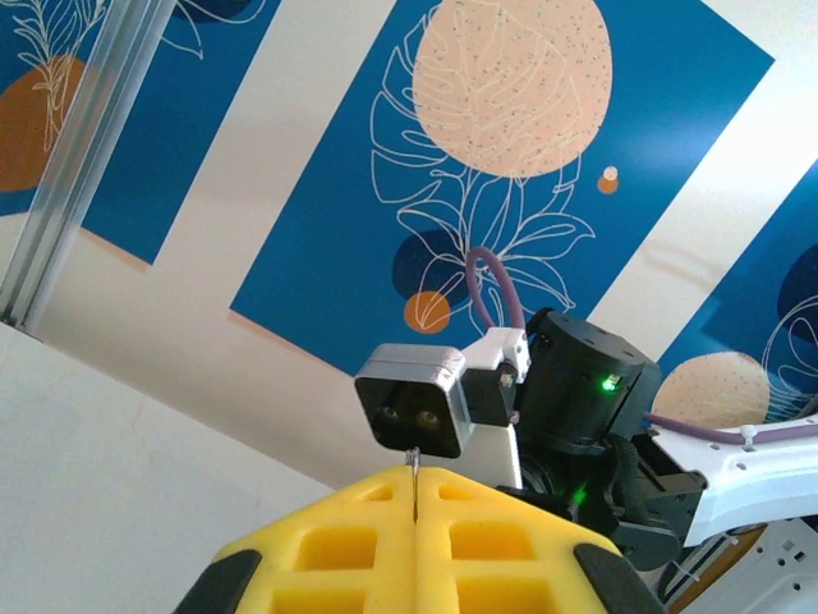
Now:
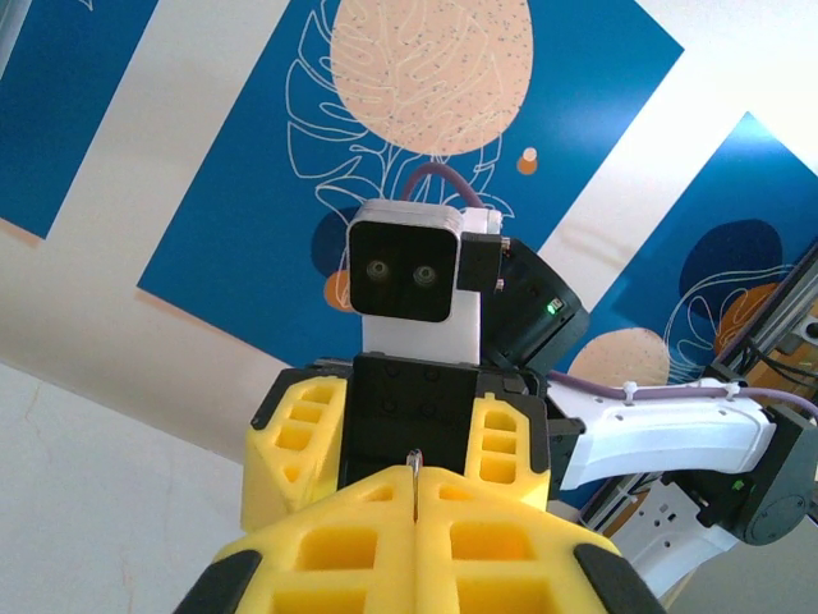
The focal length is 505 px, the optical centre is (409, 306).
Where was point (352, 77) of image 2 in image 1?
[433, 105]
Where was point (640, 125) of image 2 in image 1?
[728, 140]
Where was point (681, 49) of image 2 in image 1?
[772, 59]
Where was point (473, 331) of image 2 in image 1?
moved
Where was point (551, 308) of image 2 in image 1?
moved
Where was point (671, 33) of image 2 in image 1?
[759, 44]
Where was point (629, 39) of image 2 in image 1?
[713, 53]
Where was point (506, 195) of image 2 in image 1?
[587, 214]
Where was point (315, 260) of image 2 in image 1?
[395, 282]
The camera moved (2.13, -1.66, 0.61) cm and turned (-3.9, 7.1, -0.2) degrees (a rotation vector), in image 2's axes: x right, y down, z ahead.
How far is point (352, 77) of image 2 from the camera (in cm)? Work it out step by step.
Same point in image 1: (433, 105)
Lens distortion: small
With the camera's turn undone = (433, 105) rotated by (3.9, -7.1, 0.2) degrees = (371, 64)
Disparity in x = 371 - 352 = 19 px
Pixels from centre = 371 - 409 = -38 px
Depth = (focal length · move right - pixels from centre · move ahead) / disparity = (505 · 2.13 - (-38) · 0.61) / 19 = (1075.65 - (-23.18)) / 19 = 1098.83 / 19 = 57.8 cm
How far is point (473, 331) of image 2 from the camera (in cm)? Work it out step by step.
Same point in image 1: it moved, so can't triangulate
Estimated depth ≈ 20.5 cm
